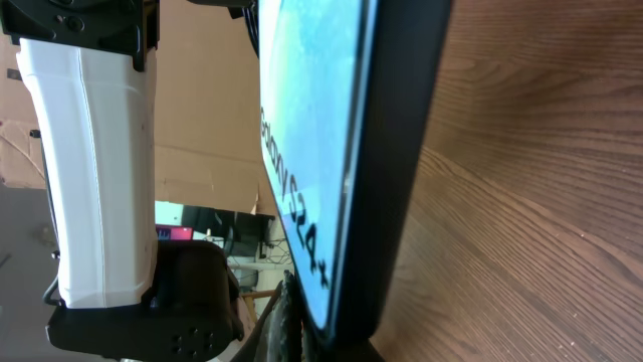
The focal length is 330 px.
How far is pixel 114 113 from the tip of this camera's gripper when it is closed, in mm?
165

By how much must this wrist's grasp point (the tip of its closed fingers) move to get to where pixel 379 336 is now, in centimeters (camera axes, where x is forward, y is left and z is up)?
(39.7, -9.2, -20.2)

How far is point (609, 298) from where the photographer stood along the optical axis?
0.806 feet

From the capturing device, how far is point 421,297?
0.425m

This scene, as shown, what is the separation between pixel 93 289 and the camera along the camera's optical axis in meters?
0.225

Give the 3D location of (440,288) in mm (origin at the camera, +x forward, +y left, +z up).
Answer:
(398, -150, -133)

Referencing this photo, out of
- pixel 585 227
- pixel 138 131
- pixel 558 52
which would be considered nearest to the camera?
pixel 138 131

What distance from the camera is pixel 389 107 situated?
1.30 inches

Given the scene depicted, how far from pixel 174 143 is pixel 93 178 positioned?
0.749 m

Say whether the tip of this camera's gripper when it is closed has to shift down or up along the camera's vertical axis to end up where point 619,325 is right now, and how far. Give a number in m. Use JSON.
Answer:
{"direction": "down", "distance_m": 0.072}

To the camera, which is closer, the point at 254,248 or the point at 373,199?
the point at 373,199

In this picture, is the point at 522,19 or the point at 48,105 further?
the point at 522,19

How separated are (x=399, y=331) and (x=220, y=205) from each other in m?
0.663

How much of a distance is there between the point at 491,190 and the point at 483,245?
61mm

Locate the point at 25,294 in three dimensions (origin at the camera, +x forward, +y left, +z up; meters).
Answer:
(3.272, 2.963, -1.157)

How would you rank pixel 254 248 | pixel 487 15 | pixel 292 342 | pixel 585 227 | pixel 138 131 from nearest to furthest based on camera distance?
pixel 292 342 → pixel 138 131 → pixel 585 227 → pixel 487 15 → pixel 254 248

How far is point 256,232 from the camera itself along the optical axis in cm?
362.3

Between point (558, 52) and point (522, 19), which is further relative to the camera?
point (522, 19)

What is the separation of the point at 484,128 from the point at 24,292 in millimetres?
4453

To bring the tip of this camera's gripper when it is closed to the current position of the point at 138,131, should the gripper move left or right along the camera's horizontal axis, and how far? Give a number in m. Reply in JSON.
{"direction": "left", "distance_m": 0.110}

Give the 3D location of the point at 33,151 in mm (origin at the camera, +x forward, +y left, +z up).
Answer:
(732, 646, 64)

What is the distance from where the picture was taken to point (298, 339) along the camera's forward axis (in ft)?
0.210

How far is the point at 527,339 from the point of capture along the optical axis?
294 mm

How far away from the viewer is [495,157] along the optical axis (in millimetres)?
355

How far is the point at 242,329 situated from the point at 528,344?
25.9cm

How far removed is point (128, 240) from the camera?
8.71 inches

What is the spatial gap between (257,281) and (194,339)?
3676 millimetres
